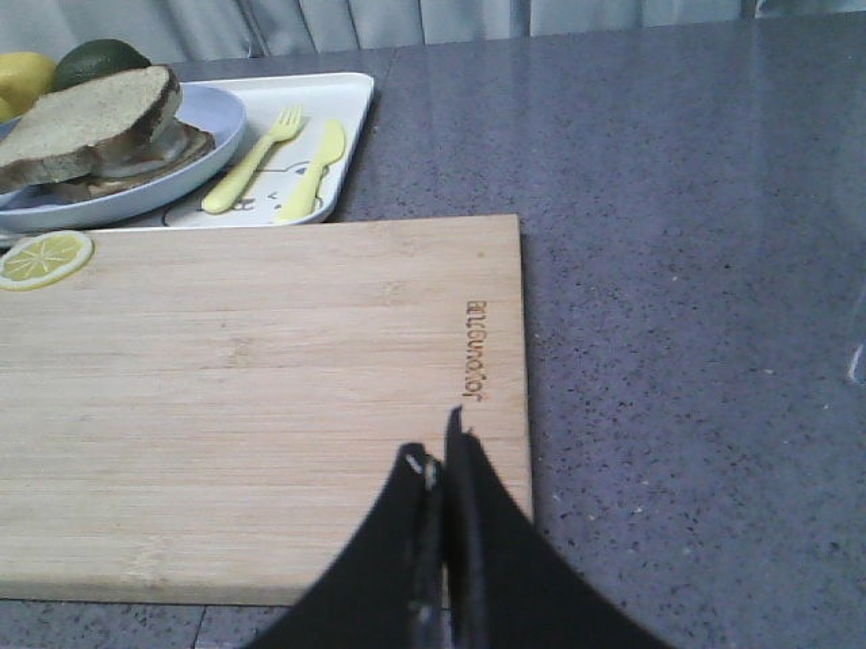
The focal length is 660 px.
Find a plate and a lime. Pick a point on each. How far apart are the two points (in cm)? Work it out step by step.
Plate: at (211, 108), depth ≈ 58.3 cm
Lime: at (100, 57), depth ≈ 59.2 cm
Gap in the image plane ≈ 11.1 cm
Depth gap = 59.2 - 58.3 = 0.9 cm
Straight-line distance = sqrt(gap in the image plane^2 + depth gap^2) = sqrt(11.1^2 + 0.9^2) = 11.1 cm
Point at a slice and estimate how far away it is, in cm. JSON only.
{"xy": [41, 260], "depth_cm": 41.5}
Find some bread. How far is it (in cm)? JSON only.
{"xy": [88, 127], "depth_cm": 46.4}
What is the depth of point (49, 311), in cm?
38.0
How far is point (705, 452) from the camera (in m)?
0.285
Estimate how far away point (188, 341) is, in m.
0.348
